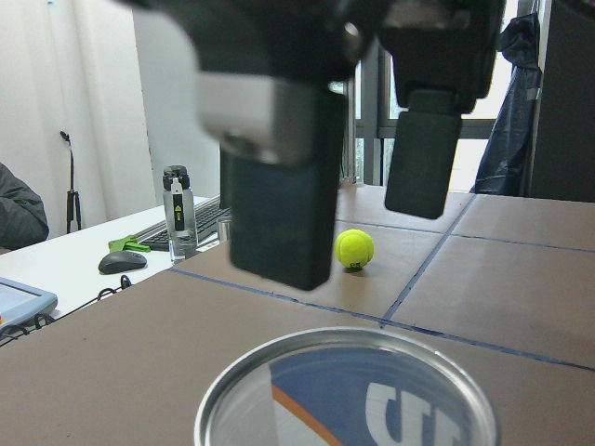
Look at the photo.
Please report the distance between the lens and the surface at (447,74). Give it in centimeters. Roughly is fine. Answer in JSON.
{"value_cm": 19}

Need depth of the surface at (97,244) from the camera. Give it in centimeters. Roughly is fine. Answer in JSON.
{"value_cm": 123}

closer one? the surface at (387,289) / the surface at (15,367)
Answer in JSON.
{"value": "surface at (15,367)"}

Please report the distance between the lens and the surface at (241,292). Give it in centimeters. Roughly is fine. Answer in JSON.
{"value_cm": 67}

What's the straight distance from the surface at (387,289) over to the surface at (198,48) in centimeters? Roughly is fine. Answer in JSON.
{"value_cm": 59}

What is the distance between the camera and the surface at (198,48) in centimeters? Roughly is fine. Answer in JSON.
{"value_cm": 12}

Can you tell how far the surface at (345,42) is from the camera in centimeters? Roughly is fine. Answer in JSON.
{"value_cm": 12}

